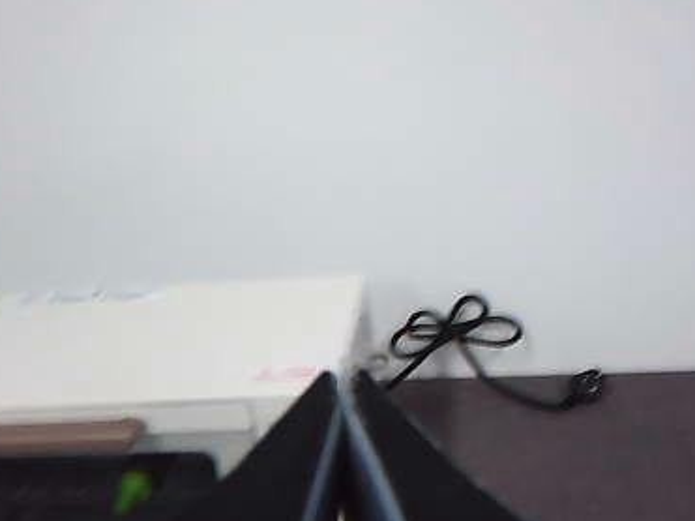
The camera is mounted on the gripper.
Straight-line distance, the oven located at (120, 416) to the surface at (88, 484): 7.5 cm.
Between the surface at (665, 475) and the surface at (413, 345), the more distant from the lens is the surface at (413, 345).
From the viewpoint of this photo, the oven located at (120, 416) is 63.0 cm away.
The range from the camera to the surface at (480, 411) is 92.8 cm.
